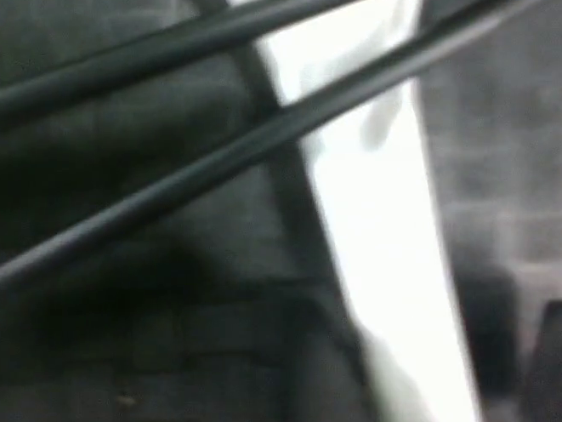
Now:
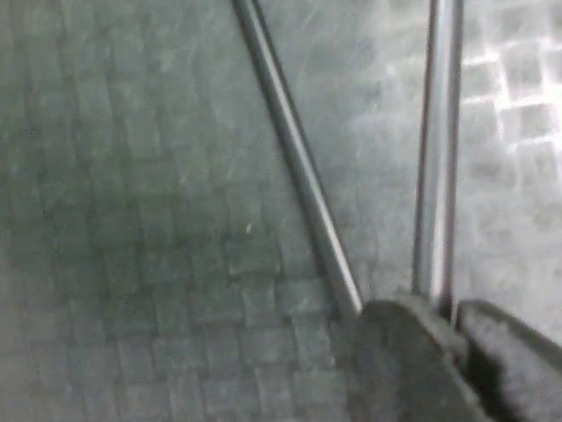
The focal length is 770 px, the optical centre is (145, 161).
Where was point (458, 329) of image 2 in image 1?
on the gripper
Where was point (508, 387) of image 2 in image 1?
on the gripper
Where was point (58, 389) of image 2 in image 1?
out of view
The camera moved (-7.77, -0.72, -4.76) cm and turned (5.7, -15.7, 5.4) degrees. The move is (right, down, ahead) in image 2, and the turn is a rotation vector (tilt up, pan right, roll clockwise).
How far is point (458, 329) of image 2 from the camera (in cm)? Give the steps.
Same point in image 1: it moves with the camera, so can't triangulate
Depth by eye ≈ 10.5 cm
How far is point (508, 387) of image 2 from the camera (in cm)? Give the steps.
Same point in image 1: it moves with the camera, so can't triangulate
Depth by eye ≈ 9.1 cm
